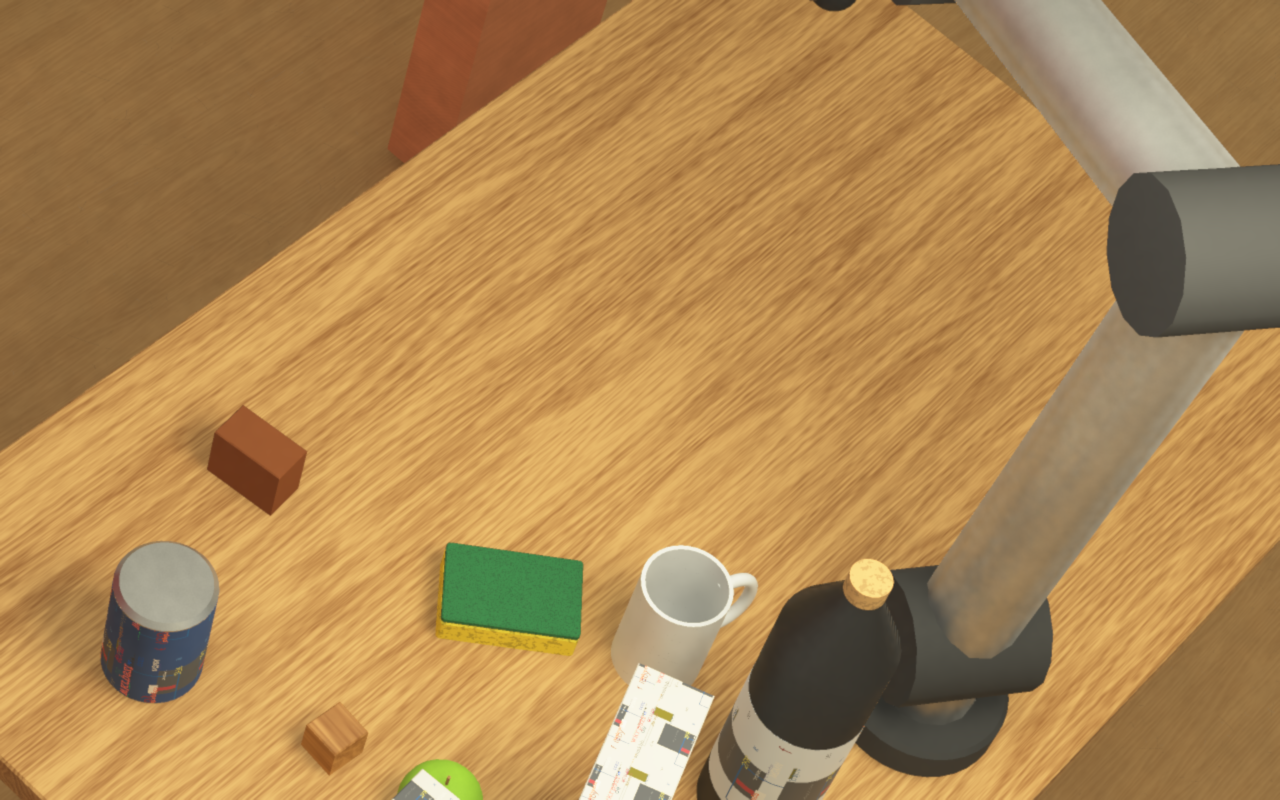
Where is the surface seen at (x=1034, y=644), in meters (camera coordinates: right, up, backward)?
(0.287, -0.178, -2.289)

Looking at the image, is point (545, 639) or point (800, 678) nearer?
point (800, 678)

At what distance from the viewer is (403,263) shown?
8.336 ft

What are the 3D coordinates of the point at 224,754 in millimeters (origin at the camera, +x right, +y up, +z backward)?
(-297, -254, -2250)

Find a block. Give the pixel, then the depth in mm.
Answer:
(334, 738), 2241 mm

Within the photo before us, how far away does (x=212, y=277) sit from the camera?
11.683ft

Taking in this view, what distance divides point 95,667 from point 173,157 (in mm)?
1467

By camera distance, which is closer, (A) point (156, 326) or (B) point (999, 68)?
(A) point (156, 326)

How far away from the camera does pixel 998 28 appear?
6.842 ft

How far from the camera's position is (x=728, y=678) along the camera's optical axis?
2.382 metres

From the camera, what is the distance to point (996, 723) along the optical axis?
7.778 ft

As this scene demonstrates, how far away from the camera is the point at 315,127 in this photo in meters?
3.721

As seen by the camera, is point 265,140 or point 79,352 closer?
point 79,352

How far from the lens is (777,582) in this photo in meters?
2.443

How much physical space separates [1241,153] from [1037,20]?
2053 millimetres

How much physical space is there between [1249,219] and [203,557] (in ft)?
2.583

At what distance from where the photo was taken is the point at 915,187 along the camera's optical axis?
2.713 metres

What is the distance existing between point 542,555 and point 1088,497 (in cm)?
47.5

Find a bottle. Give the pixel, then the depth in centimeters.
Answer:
(808, 692), 212.5 centimeters
